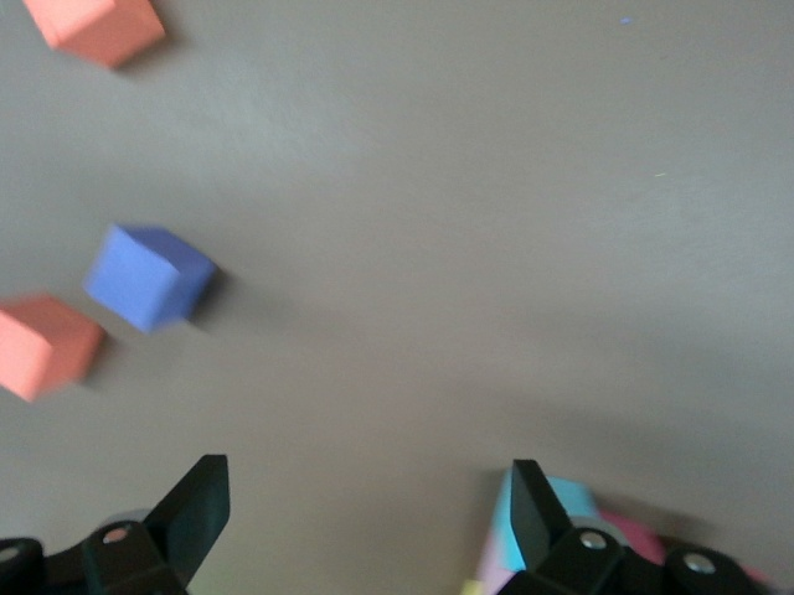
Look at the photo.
For the hand to aim right at the light blue cube at (150, 278), up or down according to its camera?
a: up b: down
Answer: a: up
In the tool frame, what is the left/right and up/down move toward the red block at (47, 340)?
a: right 28.5 cm and up 1.0 cm b: left 28.5 cm and up 1.0 cm
Answer: b: left 28.5 cm and up 1.0 cm
fingertips to the red block at (47, 340), forward component along the tool axis only?
a: 15.3 cm b: 36.0 cm c: 23.4 cm
Answer: c: 23.4 cm
Looking down the gripper's axis, how far ahead of the tips is the light blue cube at (150, 278)?
a: 42.1 cm b: 21.4 cm
Answer: b: 21.4 cm
Which side of the fingers is the light blue cube at (150, 278) on, and how far over?
a: left 18.5 cm b: right 18.5 cm
Answer: a: left 18.5 cm
